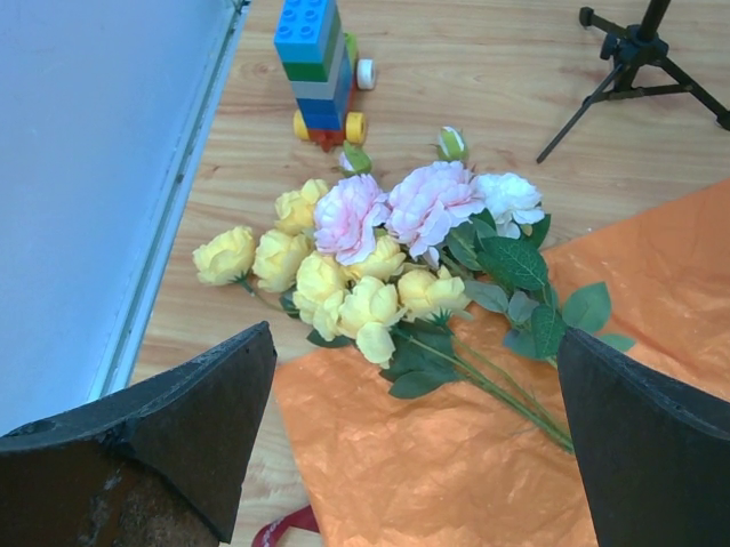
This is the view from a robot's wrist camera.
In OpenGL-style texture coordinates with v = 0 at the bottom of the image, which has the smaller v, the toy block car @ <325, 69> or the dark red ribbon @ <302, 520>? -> the dark red ribbon
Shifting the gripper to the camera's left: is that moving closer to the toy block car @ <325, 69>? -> yes
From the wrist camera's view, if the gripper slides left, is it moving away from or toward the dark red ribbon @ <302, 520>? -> toward
